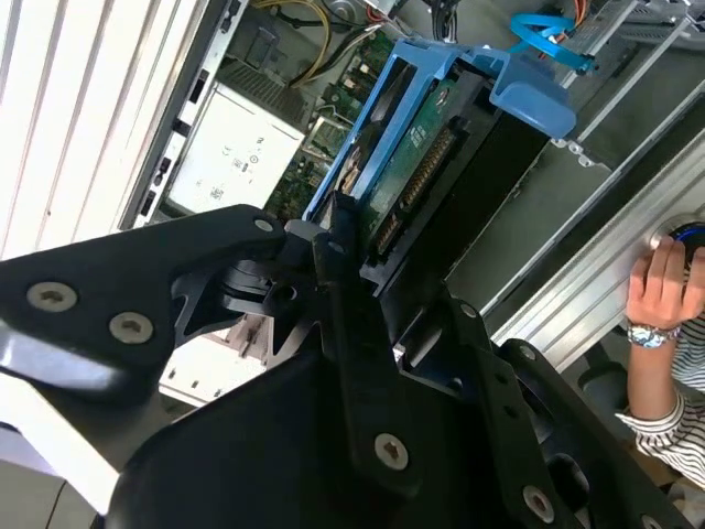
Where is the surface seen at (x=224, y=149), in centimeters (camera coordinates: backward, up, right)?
(-35.9, 9.3, -10.4)

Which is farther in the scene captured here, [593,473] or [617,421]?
[617,421]

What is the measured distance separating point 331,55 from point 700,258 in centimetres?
49.9

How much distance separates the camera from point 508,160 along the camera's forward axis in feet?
0.370

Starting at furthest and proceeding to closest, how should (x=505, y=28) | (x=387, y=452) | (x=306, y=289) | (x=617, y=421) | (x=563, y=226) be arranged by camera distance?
1. (x=617, y=421)
2. (x=505, y=28)
3. (x=563, y=226)
4. (x=306, y=289)
5. (x=387, y=452)

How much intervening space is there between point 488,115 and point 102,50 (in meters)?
0.504

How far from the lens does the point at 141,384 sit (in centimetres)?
6.5

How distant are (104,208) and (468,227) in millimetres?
564

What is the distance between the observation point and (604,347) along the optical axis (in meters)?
0.843

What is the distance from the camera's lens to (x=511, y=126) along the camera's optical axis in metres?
0.109

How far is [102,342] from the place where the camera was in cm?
6.4

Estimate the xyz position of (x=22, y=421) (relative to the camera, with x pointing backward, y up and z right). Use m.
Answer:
(-0.065, -0.024, -0.049)

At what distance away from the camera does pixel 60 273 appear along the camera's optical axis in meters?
0.070

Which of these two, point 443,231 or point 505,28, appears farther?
point 505,28

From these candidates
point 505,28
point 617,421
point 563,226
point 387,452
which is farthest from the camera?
point 617,421

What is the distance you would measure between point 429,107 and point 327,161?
38.3cm

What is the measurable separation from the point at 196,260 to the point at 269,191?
11.77 inches

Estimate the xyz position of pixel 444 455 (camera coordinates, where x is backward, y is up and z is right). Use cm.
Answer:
(-7.6, -3.4, 1.6)

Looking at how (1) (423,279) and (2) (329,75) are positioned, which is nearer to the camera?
(1) (423,279)

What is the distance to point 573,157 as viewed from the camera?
447 mm

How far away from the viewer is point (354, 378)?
0.242 feet

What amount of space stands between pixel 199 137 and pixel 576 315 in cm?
57.7

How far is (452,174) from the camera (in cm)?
11.6
